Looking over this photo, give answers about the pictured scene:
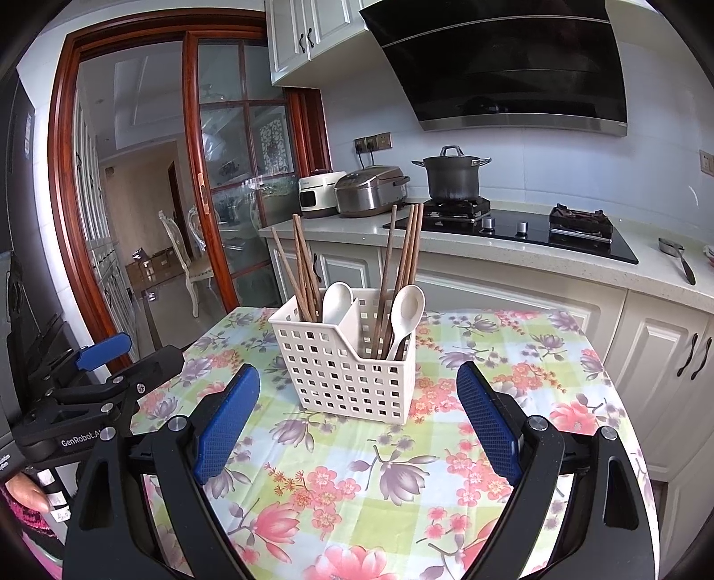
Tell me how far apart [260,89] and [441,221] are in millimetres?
1386

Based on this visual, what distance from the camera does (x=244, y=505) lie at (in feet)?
0.710

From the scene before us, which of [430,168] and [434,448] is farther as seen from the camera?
[430,168]

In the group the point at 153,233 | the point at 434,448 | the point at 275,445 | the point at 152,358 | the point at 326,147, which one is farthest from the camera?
the point at 153,233

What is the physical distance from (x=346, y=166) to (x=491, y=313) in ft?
4.530

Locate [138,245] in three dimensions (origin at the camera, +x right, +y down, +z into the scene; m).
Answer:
(-4.367, -0.989, 4.110)

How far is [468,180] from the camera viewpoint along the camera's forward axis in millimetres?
824

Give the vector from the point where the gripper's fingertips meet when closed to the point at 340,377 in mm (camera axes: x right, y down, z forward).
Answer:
(-22, 54, 166)

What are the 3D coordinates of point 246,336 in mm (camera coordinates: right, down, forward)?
(-241, 89, 556)

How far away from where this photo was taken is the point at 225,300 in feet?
4.652

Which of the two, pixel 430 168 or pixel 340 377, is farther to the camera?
pixel 430 168

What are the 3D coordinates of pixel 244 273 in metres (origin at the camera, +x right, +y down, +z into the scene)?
(-0.676, -0.129, 1.536)

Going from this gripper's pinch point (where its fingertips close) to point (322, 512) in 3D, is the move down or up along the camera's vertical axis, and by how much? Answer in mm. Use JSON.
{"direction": "down", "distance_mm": 183}

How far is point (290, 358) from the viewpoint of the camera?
30.9cm

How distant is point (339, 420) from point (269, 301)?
1488 millimetres

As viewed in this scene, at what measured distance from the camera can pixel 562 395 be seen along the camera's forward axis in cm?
28.6

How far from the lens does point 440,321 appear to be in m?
0.513

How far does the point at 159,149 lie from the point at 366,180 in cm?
507.5

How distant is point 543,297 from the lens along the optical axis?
1.888ft

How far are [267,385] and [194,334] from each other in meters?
2.159

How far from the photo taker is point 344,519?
20.4 centimetres

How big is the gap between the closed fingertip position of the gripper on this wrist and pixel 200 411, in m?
0.077

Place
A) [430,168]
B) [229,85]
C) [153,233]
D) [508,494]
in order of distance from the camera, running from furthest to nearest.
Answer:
[153,233] → [229,85] → [430,168] → [508,494]

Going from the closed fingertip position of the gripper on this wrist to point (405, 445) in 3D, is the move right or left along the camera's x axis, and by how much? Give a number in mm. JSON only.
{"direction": "right", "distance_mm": 53}

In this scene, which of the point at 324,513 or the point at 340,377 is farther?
the point at 340,377

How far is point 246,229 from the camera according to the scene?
1.486m

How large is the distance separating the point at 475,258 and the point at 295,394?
541 mm
